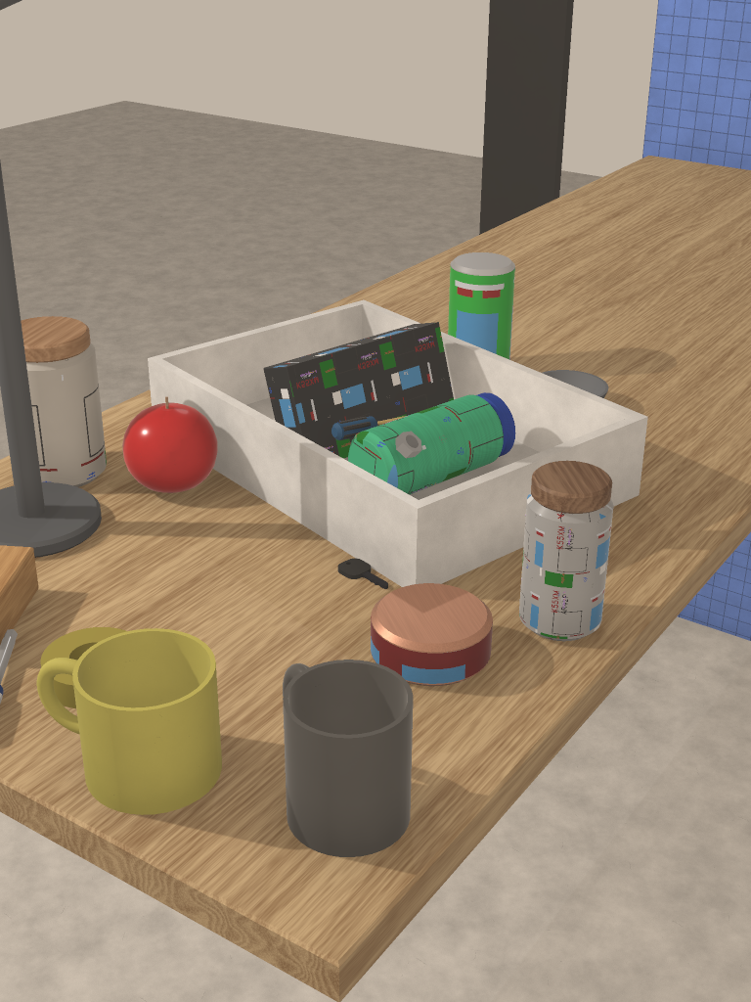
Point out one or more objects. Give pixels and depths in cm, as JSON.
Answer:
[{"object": "mug", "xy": [149, 740], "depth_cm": 75.0}, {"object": "box", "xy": [361, 383], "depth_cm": 117.3}]

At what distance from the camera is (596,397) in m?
1.140

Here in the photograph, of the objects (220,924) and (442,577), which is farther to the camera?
(442,577)

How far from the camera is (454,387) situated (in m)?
1.276

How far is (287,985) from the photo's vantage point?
1778 mm

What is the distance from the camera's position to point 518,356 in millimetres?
1426

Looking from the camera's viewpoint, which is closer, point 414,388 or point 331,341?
point 414,388

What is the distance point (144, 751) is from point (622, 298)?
3.367ft

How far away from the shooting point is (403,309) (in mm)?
1557

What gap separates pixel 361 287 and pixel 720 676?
2310 mm

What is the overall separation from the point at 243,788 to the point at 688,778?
59.80 inches

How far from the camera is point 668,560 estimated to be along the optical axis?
3.419 ft

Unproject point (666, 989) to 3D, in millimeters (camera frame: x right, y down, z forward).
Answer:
(396, 665, 1776)

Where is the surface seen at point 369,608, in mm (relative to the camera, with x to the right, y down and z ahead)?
(-5, 80, 977)

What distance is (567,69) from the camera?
3173 mm

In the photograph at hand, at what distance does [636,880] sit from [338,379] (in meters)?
1.129

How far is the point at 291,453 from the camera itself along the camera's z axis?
42.11 inches

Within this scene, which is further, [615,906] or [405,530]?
[615,906]
